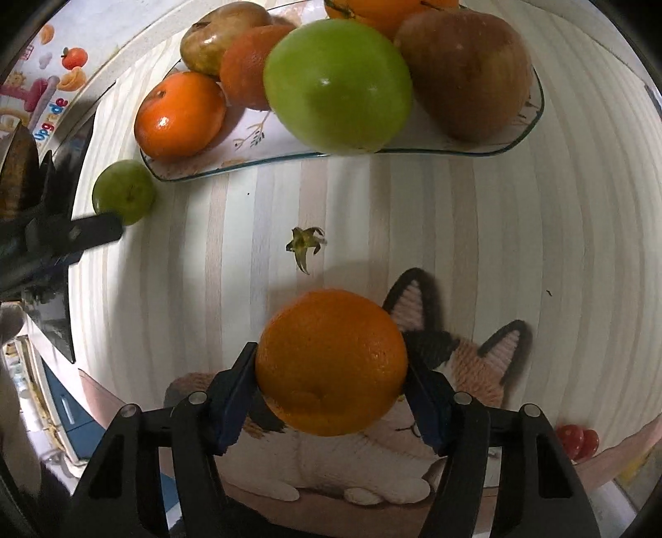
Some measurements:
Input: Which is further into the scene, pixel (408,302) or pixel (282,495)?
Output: pixel (282,495)
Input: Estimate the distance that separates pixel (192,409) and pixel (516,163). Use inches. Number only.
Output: 7.5
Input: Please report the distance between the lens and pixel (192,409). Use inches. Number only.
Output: 2.5
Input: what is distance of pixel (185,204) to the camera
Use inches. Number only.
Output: 6.2
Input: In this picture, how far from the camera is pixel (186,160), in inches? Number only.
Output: 5.1
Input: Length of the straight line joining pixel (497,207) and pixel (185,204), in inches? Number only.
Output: 7.9
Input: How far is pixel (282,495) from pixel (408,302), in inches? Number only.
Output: 7.0
